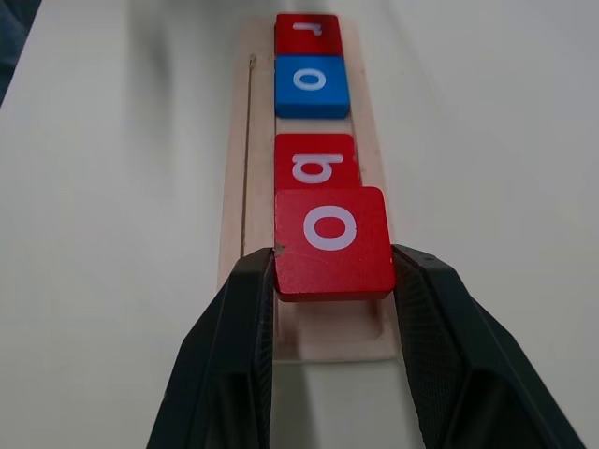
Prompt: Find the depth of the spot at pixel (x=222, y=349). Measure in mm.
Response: Looks like 62 millimeters.

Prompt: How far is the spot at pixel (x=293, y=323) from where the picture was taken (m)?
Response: It's 0.109 meters away.

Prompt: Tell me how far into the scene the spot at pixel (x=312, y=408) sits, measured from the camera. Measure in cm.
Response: Close to 10.4 centimeters.

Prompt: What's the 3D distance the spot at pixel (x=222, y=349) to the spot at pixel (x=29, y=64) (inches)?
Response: Best guess: 7.3 inches.

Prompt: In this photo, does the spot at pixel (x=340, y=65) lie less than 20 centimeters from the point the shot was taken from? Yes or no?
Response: yes

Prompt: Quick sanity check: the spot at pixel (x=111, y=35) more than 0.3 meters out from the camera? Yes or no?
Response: no

